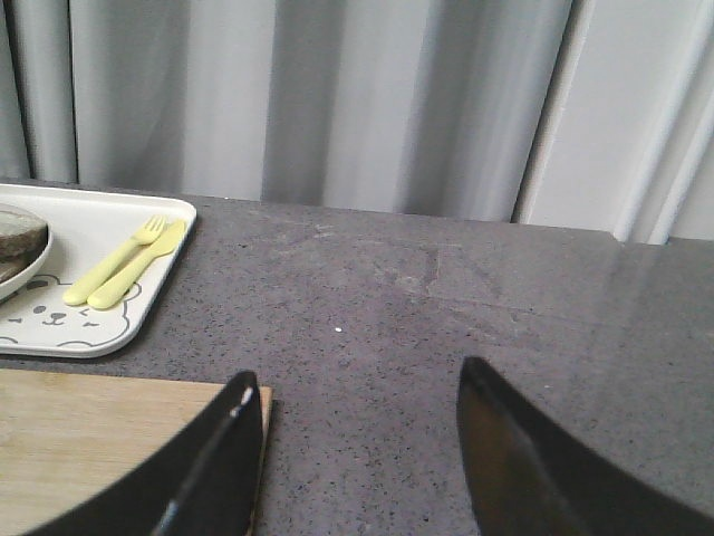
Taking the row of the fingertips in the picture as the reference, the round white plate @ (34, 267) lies above it.
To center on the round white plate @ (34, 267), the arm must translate left.
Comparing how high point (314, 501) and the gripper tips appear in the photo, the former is lower.
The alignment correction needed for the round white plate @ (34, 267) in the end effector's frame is 10.6 inches to the left and 3.9 inches down.
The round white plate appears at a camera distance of 18.1 inches.
